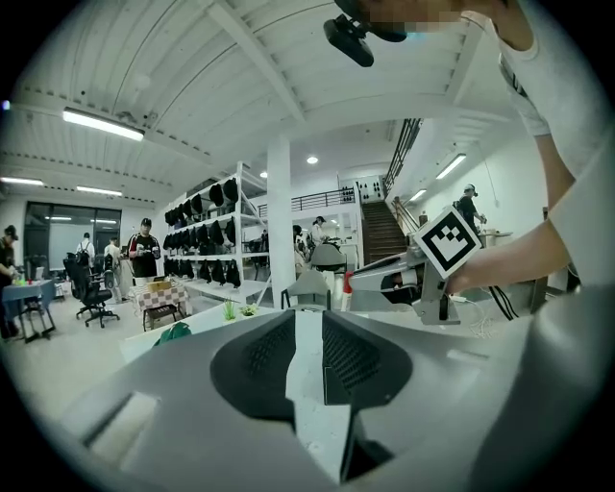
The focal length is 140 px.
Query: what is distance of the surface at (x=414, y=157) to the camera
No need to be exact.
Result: approximately 252 centimeters
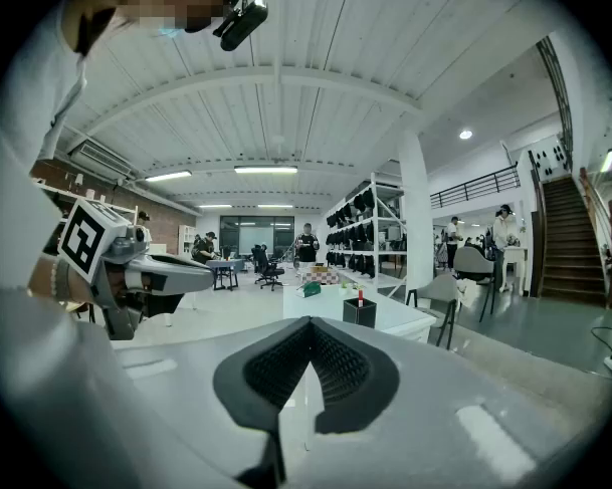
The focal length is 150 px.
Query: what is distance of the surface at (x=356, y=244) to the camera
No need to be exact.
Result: approximately 253 centimeters
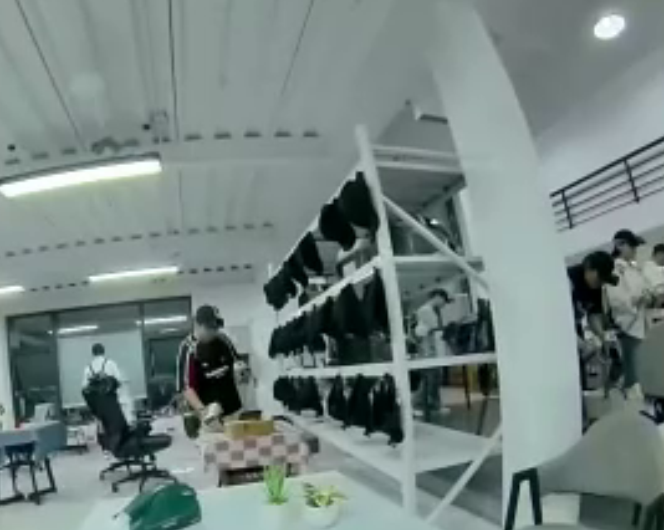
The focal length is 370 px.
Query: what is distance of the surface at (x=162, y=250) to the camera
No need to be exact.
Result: approximately 423 centimeters
